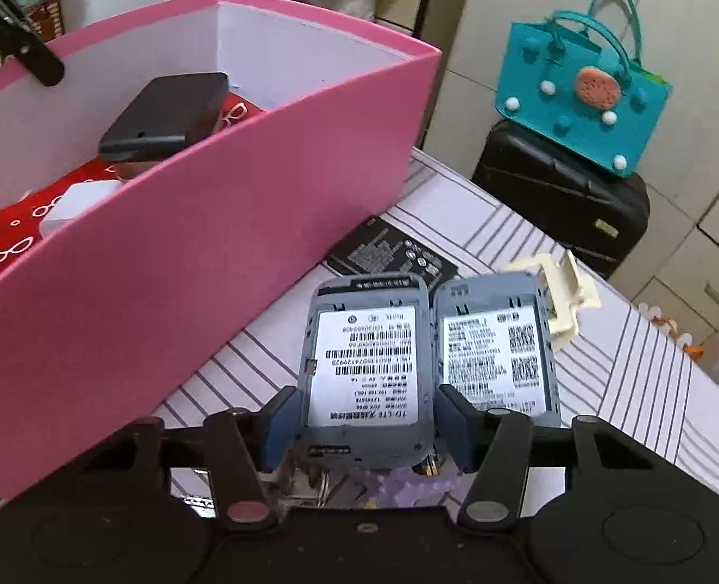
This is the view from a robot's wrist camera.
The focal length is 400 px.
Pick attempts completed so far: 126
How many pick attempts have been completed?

126 pick attempts have been completed so far.

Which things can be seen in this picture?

There are two grey devices with white labels, a flat black battery-like piece, a cream plastic piece, a pink box with items inside, a teal handbag, a black case and a black gripper.

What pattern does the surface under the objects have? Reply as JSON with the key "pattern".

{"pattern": "dark stripes on a white background"}

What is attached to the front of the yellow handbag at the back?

The handbag is teal, not yellow, and it has a round pinkish-orange piece and small balls on its front.

Between the teal bag at x=578, y=90 and the black battery at x=389, y=259, what's closest to the camera?

Closer: the black battery

